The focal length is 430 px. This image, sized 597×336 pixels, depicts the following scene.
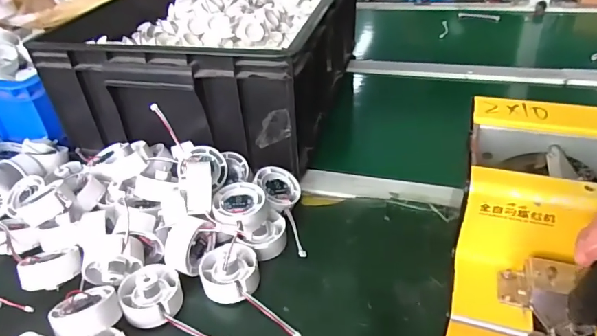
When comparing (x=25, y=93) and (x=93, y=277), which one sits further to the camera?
(x=25, y=93)

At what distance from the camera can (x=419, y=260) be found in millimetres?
431

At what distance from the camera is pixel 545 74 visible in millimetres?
734

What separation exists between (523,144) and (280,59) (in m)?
0.236

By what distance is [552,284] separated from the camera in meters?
0.283

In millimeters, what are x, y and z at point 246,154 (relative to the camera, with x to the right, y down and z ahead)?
(-63, -16, 522)

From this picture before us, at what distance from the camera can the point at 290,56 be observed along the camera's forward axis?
1.436 ft

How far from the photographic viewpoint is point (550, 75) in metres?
0.731

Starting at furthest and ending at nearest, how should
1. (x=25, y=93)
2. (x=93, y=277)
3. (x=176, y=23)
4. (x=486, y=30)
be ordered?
(x=486, y=30)
(x=176, y=23)
(x=25, y=93)
(x=93, y=277)

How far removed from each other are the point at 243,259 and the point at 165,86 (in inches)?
8.61

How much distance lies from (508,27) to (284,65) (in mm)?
974

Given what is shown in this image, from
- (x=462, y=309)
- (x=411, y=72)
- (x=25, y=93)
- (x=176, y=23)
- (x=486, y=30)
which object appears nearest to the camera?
(x=462, y=309)

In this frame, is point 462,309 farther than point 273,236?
No

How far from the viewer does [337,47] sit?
0.732m

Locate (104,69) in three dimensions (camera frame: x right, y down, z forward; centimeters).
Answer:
(-22.6, -11.5, 49.1)

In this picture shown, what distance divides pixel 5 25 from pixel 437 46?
114.5 cm

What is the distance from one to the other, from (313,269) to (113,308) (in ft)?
0.610

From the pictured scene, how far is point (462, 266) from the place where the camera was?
0.321 metres

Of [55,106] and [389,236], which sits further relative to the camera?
[55,106]

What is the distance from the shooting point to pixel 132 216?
16.33 inches

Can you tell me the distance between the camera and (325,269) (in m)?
0.433

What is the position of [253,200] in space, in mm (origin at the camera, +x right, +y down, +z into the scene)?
(-46, 33, 440)

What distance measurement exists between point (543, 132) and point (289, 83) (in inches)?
9.26
